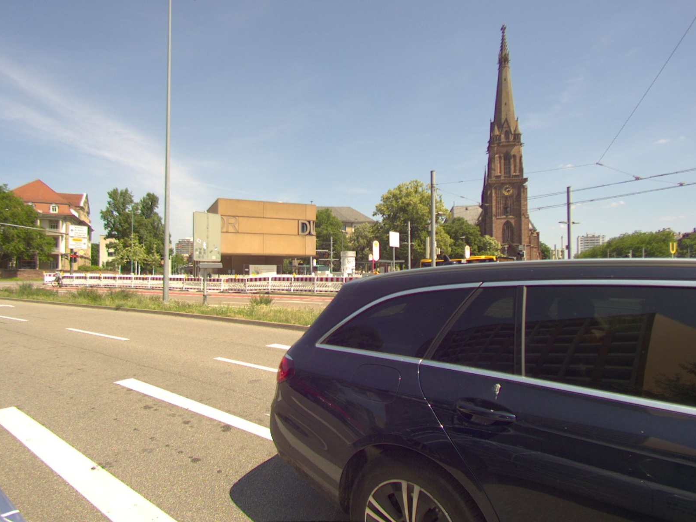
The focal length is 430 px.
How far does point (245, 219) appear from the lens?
37728 mm

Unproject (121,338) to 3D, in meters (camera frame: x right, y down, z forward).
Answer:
(-4.97, 1.63, 9.11)

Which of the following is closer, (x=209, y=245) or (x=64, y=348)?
(x=64, y=348)

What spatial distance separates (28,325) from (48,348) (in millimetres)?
4694

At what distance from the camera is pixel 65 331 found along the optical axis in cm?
1004

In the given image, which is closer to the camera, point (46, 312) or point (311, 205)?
point (46, 312)

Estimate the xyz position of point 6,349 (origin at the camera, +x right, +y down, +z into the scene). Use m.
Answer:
(-6.61, 1.65, 7.92)

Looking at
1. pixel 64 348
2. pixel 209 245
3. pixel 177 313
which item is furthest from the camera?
pixel 209 245

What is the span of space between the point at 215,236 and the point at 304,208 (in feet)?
84.2

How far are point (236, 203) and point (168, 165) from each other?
21789mm

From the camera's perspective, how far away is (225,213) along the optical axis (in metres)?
37.0

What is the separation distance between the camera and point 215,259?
1483 centimetres

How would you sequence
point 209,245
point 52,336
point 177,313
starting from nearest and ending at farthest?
point 52,336 < point 177,313 < point 209,245

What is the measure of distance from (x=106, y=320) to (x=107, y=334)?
3.25m

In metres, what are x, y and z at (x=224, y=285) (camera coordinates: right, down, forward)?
(-9.24, 1.75, 31.40)

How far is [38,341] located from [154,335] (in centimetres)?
231

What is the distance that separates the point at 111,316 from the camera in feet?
44.8

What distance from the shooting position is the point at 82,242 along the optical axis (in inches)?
1698

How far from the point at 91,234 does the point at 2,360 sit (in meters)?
43.5

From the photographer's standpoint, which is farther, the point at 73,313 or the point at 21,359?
the point at 73,313

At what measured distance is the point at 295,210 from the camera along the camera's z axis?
131 feet

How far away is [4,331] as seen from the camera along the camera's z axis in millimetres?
10194

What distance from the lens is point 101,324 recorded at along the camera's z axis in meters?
11.4
